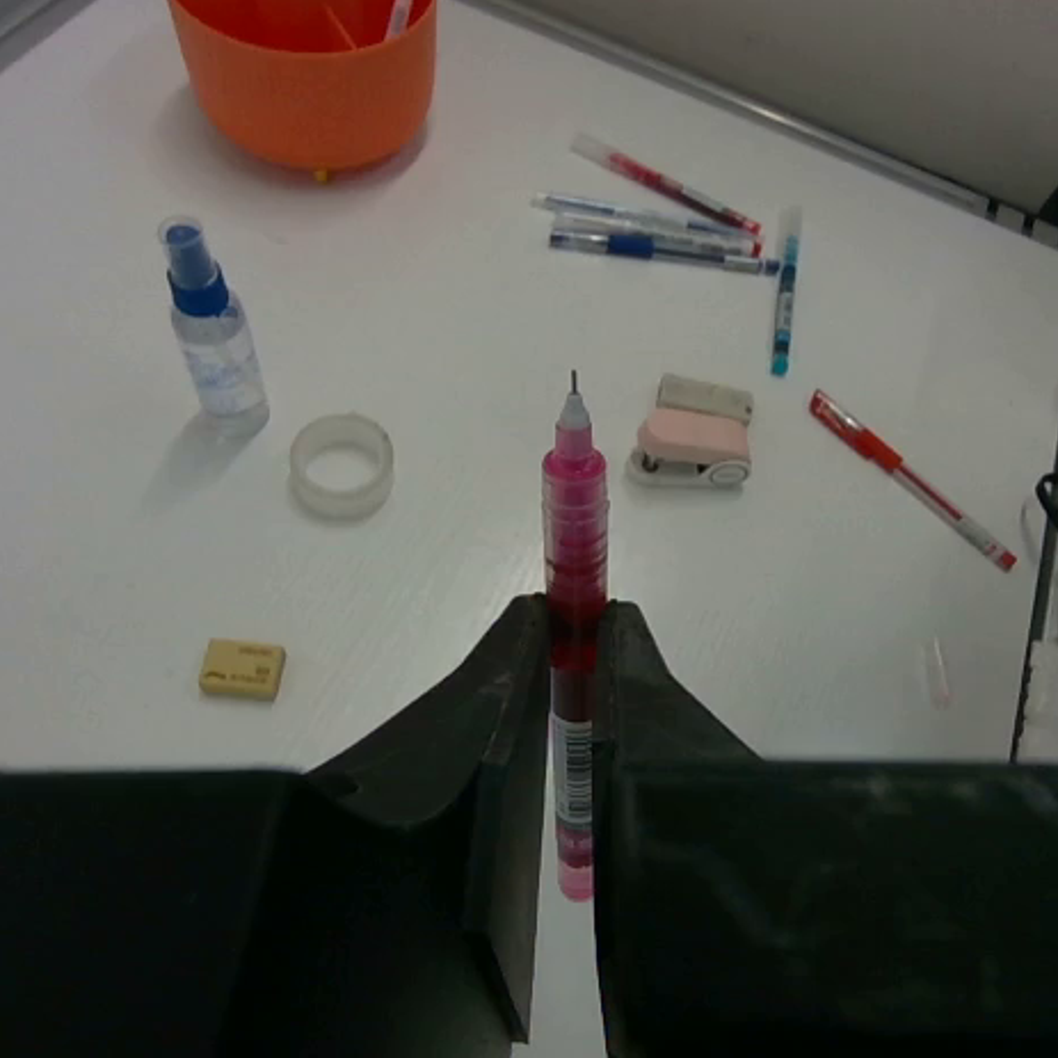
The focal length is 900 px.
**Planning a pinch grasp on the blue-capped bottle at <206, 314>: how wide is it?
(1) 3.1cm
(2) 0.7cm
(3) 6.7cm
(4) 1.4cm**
1

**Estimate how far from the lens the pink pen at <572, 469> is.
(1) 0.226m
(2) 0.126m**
2

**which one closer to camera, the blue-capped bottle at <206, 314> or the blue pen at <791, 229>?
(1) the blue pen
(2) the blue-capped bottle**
2

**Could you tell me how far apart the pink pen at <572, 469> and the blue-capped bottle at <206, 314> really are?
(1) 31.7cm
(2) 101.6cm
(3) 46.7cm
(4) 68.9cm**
1

